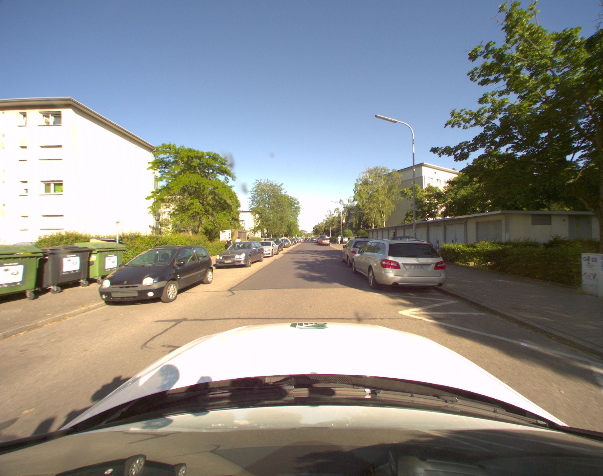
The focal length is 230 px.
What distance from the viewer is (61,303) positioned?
5.51m

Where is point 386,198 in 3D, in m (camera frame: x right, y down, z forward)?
(16.59, -7.74, 46.48)

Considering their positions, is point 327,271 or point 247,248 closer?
point 327,271

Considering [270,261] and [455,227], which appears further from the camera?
[455,227]

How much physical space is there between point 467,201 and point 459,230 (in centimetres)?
1550

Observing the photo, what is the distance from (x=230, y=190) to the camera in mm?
23579

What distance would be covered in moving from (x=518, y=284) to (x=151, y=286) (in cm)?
974

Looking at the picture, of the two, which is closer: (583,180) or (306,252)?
(583,180)

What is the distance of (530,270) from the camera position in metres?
7.06

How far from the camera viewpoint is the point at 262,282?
7.93 m

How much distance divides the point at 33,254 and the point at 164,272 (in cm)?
360

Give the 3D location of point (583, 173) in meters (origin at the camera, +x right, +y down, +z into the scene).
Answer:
(11.39, -2.56, 9.25)

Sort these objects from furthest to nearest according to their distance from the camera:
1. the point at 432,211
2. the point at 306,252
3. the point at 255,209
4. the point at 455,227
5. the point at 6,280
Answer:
the point at 255,209
the point at 432,211
the point at 306,252
the point at 455,227
the point at 6,280

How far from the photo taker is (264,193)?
219ft

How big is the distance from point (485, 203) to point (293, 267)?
28.6 m

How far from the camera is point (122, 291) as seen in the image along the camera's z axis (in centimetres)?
528

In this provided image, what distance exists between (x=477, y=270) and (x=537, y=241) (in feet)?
26.9

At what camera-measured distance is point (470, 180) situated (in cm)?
1207

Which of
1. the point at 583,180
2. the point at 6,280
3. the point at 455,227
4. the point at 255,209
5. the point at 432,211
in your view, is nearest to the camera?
the point at 6,280

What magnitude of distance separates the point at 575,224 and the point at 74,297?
912 inches

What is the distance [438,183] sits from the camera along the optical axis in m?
50.8

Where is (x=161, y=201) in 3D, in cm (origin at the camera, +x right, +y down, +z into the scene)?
(-1370, -327, 2147)

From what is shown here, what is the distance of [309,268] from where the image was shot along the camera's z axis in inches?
439
